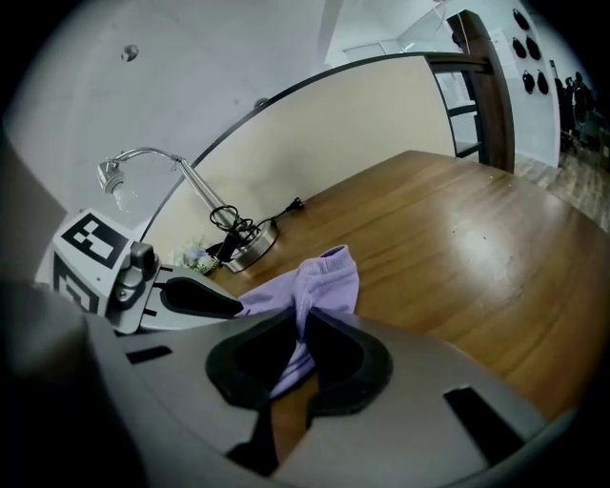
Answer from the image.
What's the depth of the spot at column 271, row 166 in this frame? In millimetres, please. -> 334mm
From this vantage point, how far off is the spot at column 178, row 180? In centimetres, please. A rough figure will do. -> 34cm
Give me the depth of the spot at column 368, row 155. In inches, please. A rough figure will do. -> 13in
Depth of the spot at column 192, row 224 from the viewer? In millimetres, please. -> 411mm
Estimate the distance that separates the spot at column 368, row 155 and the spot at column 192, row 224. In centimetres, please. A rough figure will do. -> 57cm
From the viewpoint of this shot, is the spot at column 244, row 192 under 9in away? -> no
